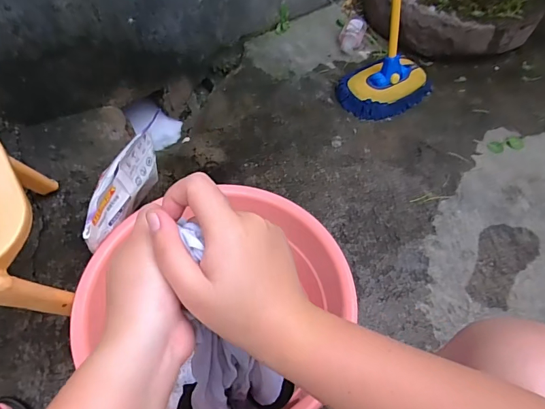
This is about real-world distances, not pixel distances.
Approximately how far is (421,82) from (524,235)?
48.2 centimetres

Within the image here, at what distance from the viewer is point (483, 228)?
2.866ft

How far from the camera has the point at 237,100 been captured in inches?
43.14

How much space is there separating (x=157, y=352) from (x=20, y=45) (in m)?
0.83

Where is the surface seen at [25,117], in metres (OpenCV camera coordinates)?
(-0.564, -0.199, 0.905)

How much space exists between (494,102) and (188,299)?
1.12 meters

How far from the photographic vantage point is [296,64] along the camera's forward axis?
1.14 metres

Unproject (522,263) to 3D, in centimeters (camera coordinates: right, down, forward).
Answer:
(52.4, 12.4, 83.1)

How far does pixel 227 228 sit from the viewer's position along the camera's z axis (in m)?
0.24

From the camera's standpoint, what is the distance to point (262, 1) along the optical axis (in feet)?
3.69

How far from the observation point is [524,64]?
117.1 cm

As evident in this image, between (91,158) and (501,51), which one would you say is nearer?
(91,158)

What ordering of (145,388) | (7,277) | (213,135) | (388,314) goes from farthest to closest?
(213,135)
(388,314)
(7,277)
(145,388)

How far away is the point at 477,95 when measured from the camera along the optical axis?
1098 millimetres

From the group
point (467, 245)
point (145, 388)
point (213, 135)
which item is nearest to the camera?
point (145, 388)

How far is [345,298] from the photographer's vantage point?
645 millimetres

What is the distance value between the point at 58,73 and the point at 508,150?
3.593 feet

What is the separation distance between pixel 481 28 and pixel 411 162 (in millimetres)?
431

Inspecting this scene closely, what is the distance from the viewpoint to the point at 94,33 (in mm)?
883

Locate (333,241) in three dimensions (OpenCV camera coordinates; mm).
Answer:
(108, 67, 704)

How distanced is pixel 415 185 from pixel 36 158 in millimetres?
876

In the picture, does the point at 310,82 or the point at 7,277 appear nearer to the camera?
the point at 7,277

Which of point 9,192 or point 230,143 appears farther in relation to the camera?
point 230,143
